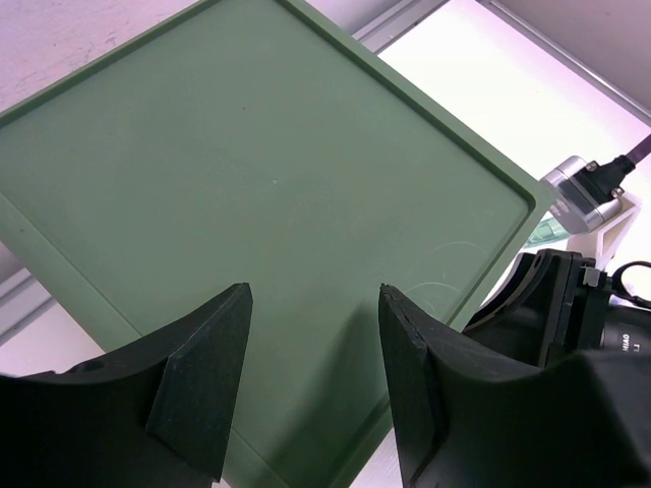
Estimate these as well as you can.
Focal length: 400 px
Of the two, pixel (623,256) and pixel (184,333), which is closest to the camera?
Pixel (184,333).

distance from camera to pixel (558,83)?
About 0.542 metres.

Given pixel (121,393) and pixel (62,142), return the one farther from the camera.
Pixel (62,142).

